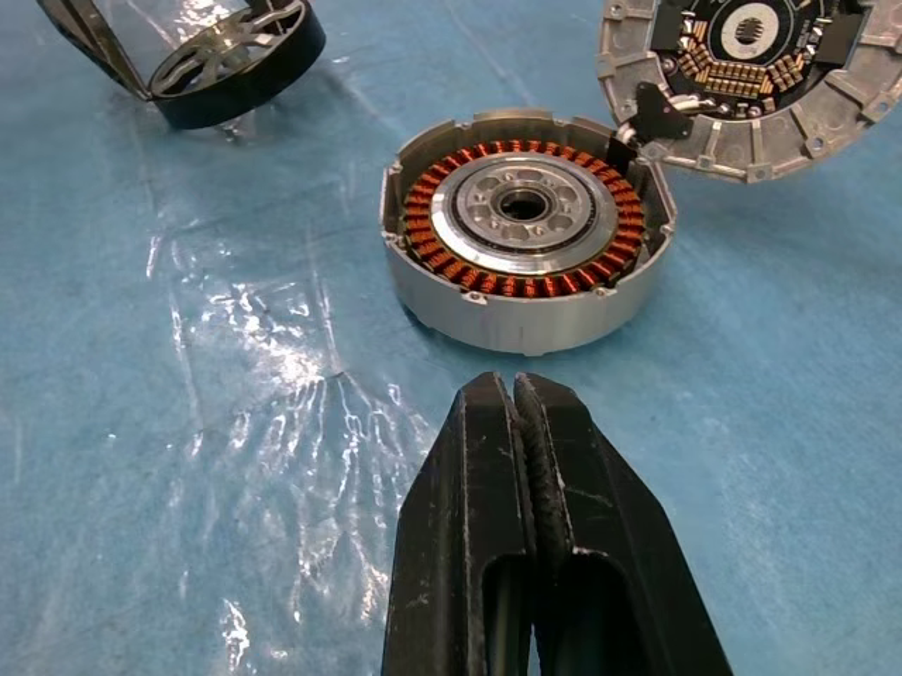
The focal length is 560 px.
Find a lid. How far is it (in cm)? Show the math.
Position in the image: (86, 35)
Opposite edges: (87, 55), (111, 31)
Size in the image = √((111 − 87)² + (55 − 31)²) = 34 px
True size ≈ 1.3 cm
Depth = focal length × true size / size in the image = 560 × 1.3 / 34 = 21.4 cm
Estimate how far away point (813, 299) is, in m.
0.196
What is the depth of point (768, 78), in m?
0.172
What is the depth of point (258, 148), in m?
0.257
